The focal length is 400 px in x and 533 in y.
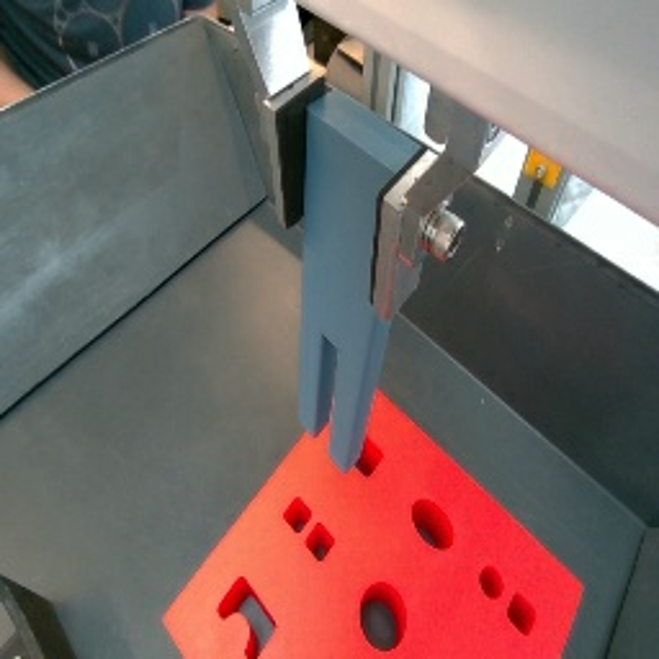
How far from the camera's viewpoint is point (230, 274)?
1.736ft

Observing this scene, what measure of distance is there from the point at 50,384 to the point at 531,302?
20.33 inches

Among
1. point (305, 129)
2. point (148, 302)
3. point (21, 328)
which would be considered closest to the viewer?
point (305, 129)

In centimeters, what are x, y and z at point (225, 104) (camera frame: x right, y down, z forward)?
(-13.8, -24.0, 56.9)

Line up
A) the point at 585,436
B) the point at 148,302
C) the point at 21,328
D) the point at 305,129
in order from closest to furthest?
the point at 305,129
the point at 585,436
the point at 21,328
the point at 148,302

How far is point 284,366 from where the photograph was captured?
1.514ft

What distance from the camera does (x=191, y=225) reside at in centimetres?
53.8

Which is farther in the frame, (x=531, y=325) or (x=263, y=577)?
(x=531, y=325)

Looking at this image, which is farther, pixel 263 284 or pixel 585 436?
pixel 263 284

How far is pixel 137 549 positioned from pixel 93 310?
8.84 inches

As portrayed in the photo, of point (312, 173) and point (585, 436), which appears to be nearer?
point (312, 173)

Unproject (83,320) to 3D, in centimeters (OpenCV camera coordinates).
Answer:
(-28.0, -0.8, 46.8)

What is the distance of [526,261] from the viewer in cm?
37.5

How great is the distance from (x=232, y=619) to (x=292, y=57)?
28.7 cm

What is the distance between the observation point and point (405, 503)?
337mm

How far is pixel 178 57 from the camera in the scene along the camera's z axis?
1.763 feet

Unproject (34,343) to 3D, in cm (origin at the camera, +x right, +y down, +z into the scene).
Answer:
(-32.0, 1.2, 44.4)

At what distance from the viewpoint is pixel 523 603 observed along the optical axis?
30.6 cm

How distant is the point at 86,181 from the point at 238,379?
0.846 ft

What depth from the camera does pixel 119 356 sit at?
1.533 feet

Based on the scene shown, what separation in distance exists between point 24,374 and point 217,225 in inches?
10.31

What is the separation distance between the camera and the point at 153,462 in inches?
16.00

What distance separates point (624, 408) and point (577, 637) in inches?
6.03
